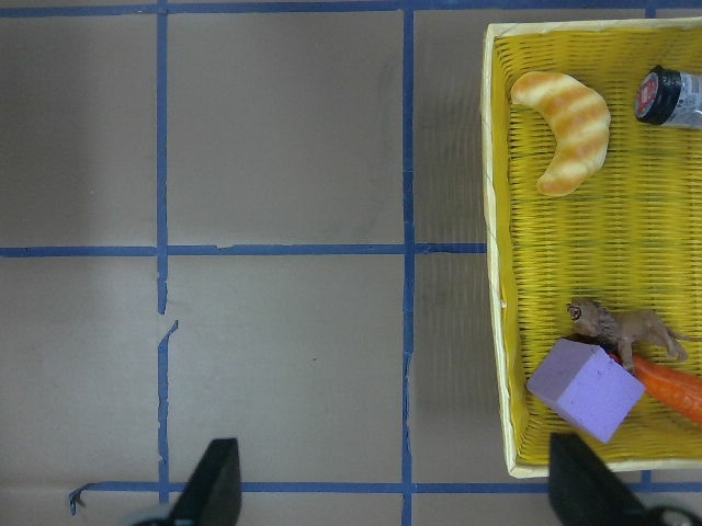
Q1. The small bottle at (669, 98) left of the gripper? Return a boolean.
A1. False

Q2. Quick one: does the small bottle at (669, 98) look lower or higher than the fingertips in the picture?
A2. Higher

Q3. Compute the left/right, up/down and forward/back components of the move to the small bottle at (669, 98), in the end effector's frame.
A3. Right: 259mm / up: 172mm / forward: 299mm

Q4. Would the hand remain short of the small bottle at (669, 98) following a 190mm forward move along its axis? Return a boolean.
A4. True

